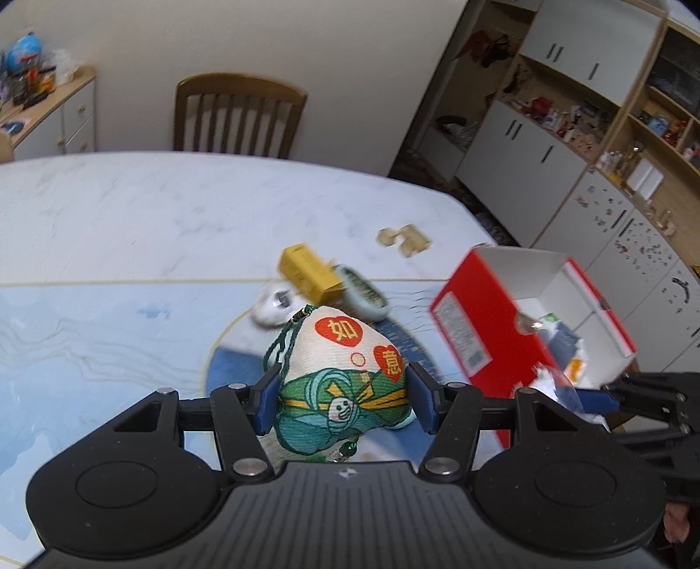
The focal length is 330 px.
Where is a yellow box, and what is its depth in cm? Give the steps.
Location: (317, 281)
Endpoints: (284, 249), (336, 301)
Apparent span = √((336 − 284)² + (301 − 249)²) = 74 px
Physical span ≈ 8.3 cm
Distance from the camera = focal length × physical span / apparent span = 330 × 8.3 / 74 = 37.0 cm
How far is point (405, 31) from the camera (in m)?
0.955
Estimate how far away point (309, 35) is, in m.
0.888
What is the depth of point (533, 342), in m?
0.281
